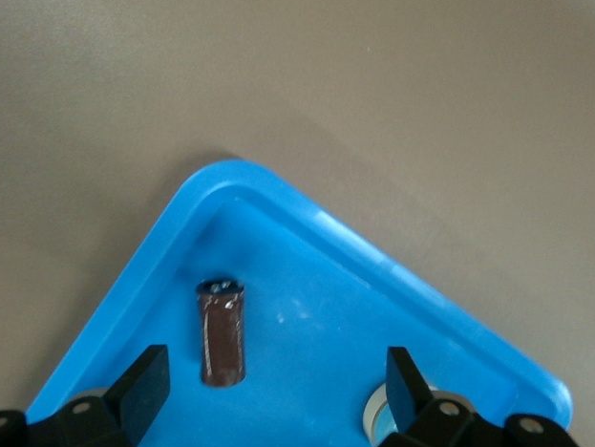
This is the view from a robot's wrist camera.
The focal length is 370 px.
In three-dimensional space, how far apart are point x=464, y=327 and point x=118, y=202? (Unit: centimeters) -> 23.4
In three-dimensional space, how far apart are point x=463, y=343 and point x=557, y=259? (Unit: centimeters) -> 10.3
In three-dimensional space, how far apart are point x=390, y=20 and point x=331, y=266? (Unit: centimeters) -> 16.2
farther from camera: point x=463, y=343 or point x=118, y=202? -> point x=463, y=343
Which one's nearer, point x=30, y=250 or point x=557, y=259? -> point x=30, y=250
Tell me the distance between the camera and point x=464, y=327. (Unit: centimeters) -> 24.2
Estimate the distance from the camera to point x=331, y=266. (Unit: centimeters) -> 25.1
